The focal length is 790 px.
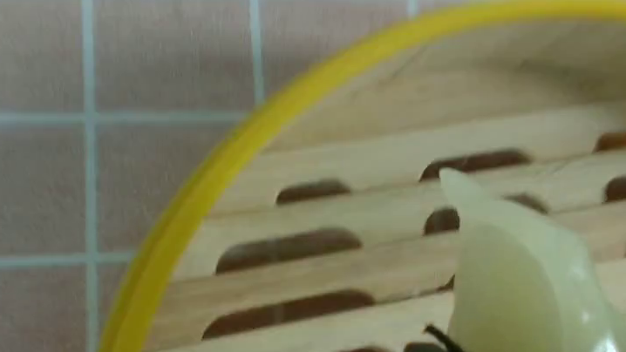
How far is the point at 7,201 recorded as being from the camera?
7.97 inches

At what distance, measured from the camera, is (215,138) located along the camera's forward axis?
22.3 cm

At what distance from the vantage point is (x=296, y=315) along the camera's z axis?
7.46 inches

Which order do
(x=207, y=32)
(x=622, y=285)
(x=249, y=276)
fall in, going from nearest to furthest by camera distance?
(x=249, y=276), (x=622, y=285), (x=207, y=32)

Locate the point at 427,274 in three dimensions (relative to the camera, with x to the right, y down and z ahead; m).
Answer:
(0.028, 0.024, 0.198)

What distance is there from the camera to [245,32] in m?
0.236

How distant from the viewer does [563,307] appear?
0.113 m

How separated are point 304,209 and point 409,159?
3.2cm

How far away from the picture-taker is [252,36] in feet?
0.775

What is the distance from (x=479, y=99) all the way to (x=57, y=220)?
117 mm

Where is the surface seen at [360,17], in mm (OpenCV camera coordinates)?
(14, -48, 247)

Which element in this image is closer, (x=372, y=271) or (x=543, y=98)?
(x=372, y=271)

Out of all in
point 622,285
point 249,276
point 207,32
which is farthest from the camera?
point 207,32

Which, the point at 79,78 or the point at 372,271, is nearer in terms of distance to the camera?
the point at 372,271

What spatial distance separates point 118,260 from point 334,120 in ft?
0.223

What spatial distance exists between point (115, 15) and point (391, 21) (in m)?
0.084

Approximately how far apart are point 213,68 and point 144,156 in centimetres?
3.4

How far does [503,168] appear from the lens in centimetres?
21.4

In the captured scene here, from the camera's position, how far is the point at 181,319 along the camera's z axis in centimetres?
17.7

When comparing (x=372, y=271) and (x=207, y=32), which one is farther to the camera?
(x=207, y=32)

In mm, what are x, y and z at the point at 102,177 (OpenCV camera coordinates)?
(-58, 0, 212)

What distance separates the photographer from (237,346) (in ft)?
0.586
